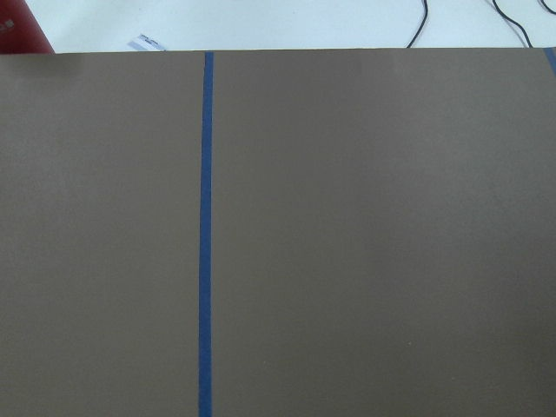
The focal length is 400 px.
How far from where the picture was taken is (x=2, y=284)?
34.2cm

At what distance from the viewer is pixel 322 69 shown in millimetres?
449

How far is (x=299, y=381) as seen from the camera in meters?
0.318

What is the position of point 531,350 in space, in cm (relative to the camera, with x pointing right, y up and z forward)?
(21.0, -11.6, 33.3)

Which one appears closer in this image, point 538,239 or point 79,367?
point 79,367

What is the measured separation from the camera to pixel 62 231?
362 mm

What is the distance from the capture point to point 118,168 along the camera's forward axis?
39.0 cm

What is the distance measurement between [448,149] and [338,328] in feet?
0.708

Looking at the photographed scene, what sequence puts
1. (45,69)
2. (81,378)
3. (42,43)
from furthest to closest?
(42,43), (45,69), (81,378)

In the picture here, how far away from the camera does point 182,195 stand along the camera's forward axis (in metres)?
0.381

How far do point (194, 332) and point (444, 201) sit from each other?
0.259 metres

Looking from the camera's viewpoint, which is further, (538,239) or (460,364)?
(538,239)

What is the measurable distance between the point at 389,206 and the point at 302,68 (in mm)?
185

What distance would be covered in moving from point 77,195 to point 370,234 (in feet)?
0.903

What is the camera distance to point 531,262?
1.195ft

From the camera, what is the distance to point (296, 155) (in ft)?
1.320

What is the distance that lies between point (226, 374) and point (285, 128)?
0.241 meters

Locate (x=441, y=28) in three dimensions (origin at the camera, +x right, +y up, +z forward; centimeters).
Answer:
(25.4, 28.3, 62.4)

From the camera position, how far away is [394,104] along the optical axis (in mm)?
432

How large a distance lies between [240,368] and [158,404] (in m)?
0.067

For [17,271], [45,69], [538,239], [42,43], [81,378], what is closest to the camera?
[81,378]

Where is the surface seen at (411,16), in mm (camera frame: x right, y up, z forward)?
(209, 304, 632)

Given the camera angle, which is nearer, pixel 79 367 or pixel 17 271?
pixel 79 367
